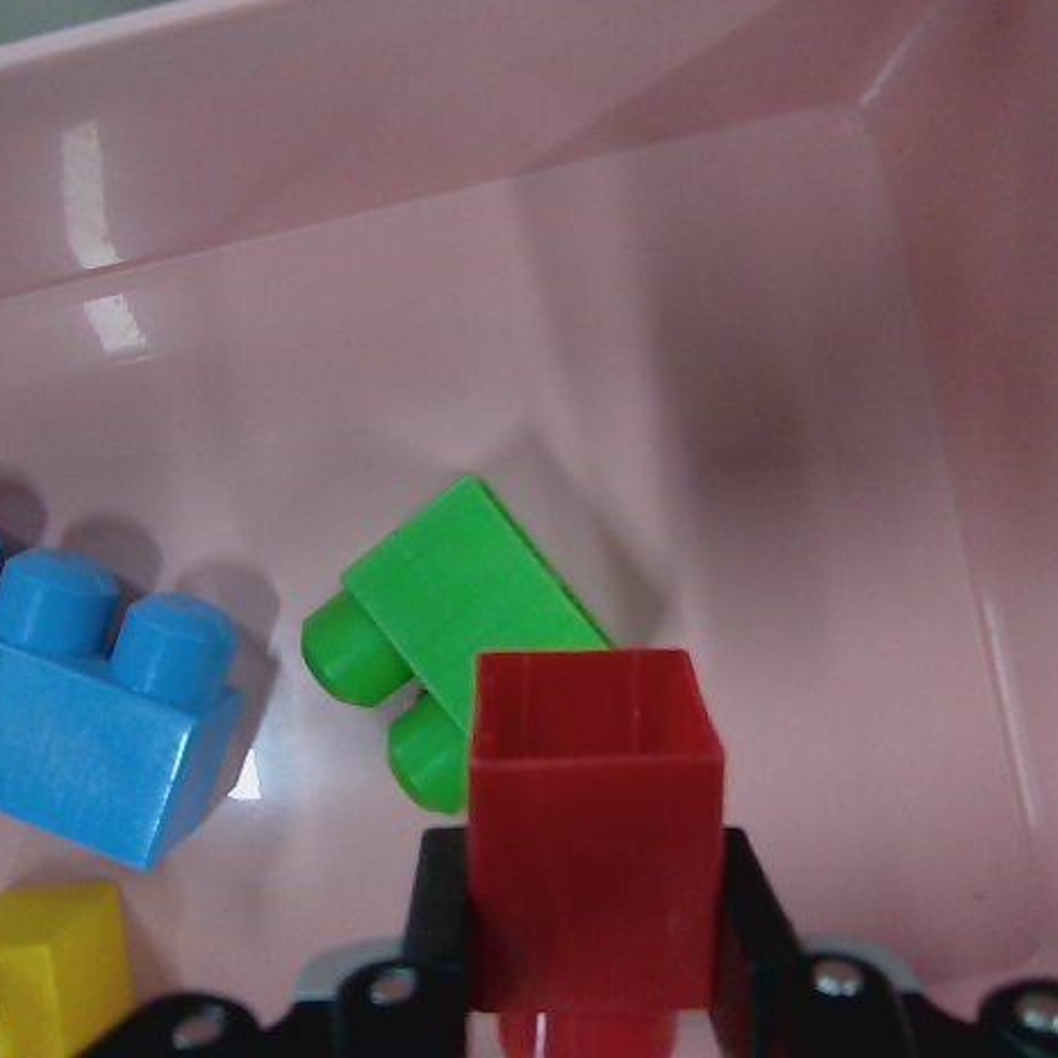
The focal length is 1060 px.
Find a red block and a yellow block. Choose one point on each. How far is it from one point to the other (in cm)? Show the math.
Red block: at (594, 840), depth ≈ 13.2 cm
Yellow block: at (28, 979), depth ≈ 23.7 cm
Gap in the image plane ≈ 13.5 cm
Depth gap = 23.7 − 13.2 = 10.5 cm
Total distance = √(gap in the image plane² + depth gap²) = √(13.5² + 10.5²) = 17.1 cm
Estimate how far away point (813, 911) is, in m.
0.268
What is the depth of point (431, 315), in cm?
26.9
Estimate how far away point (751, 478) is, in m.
0.266
